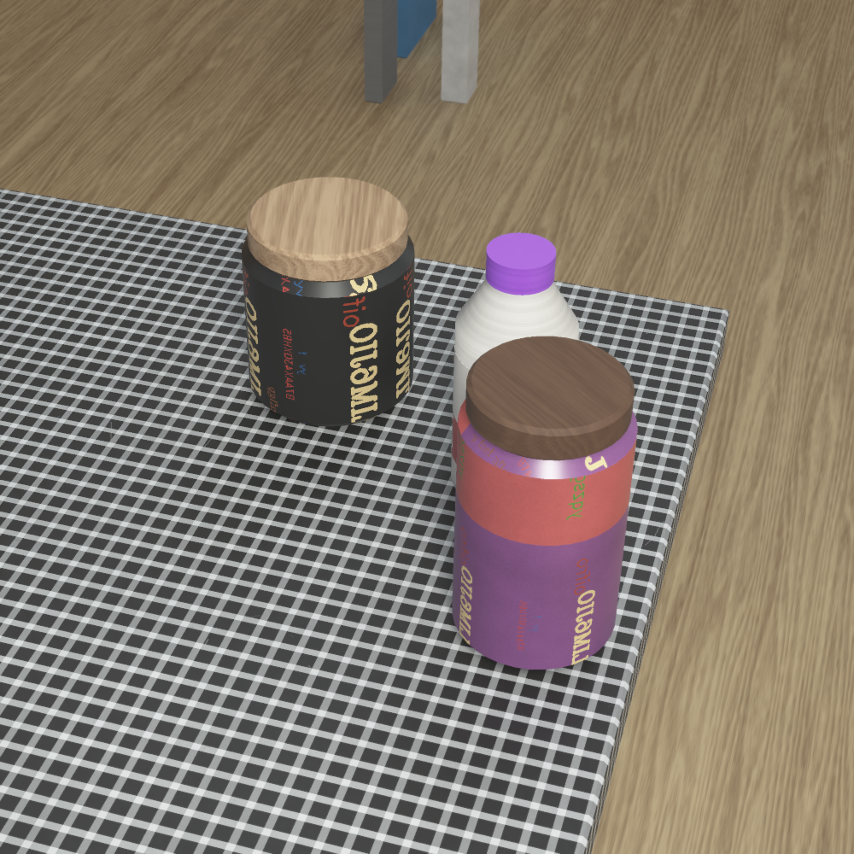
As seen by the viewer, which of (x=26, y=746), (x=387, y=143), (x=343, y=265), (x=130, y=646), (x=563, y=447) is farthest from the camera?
(x=387, y=143)

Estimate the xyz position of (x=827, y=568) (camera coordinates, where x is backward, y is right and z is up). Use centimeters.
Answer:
(-193.6, 47.2, -16.7)

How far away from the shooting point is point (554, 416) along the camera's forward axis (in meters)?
0.609

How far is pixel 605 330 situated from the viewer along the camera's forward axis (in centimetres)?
88.1

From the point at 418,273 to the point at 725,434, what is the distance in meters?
1.280

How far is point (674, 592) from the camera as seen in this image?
6.234ft

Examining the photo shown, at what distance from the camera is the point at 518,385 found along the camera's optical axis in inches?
24.58

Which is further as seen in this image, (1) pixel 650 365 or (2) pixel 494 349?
(1) pixel 650 365

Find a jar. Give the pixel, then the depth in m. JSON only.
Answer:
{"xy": [541, 500], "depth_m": 0.618}

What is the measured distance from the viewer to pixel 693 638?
1841 millimetres

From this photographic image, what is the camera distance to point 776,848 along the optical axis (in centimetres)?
161.2

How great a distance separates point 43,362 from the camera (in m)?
0.851

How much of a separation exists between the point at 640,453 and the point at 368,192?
18.3cm

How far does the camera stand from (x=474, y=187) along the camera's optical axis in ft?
8.677

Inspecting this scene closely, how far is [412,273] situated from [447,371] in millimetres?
78

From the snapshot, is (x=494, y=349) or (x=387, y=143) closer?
(x=494, y=349)

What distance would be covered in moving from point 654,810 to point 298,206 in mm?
1034

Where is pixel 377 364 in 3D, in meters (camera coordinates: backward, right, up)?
(-0.790, -0.024, 0.030)
